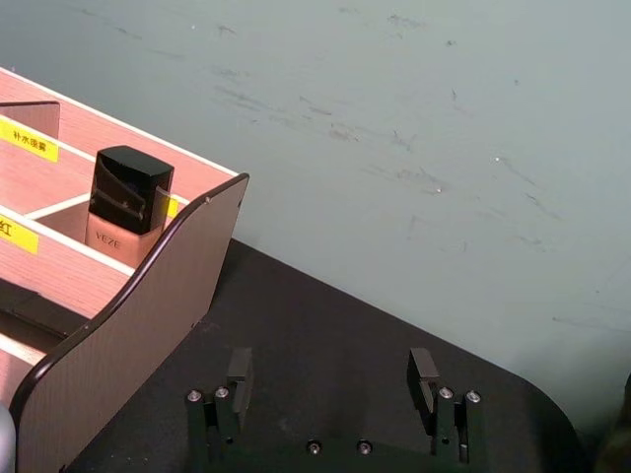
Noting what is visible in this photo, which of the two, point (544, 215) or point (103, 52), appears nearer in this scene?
point (544, 215)

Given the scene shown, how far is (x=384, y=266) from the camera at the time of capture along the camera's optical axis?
45.9 cm

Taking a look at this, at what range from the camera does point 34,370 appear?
0.496ft

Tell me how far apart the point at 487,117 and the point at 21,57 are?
1.858 ft

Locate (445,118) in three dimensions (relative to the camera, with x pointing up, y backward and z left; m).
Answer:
(0.118, -0.386, -0.132)

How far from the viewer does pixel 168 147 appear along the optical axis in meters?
0.296

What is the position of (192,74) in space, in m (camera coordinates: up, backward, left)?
(0.185, -0.439, 0.137)

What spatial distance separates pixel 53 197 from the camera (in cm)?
27.2

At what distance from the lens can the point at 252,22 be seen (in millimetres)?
401

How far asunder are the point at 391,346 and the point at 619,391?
275 mm

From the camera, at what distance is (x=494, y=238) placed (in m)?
0.414

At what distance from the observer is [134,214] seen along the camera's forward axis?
22.7 centimetres

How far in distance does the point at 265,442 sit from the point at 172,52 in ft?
1.345

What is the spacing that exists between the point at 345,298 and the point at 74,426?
302 millimetres

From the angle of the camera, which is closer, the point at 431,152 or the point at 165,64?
the point at 431,152

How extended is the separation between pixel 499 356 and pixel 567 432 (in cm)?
9.8

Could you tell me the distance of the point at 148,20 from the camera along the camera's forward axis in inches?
16.93

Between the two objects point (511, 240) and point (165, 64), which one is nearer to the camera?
point (511, 240)

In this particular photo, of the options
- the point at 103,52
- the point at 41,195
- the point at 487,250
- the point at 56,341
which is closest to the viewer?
the point at 56,341

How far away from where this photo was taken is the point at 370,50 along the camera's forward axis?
38.2 cm

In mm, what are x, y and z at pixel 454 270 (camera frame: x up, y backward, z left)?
(-38, -438, -159)

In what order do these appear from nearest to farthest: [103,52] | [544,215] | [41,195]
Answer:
[41,195] < [544,215] < [103,52]

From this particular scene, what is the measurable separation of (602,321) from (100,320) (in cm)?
47.7
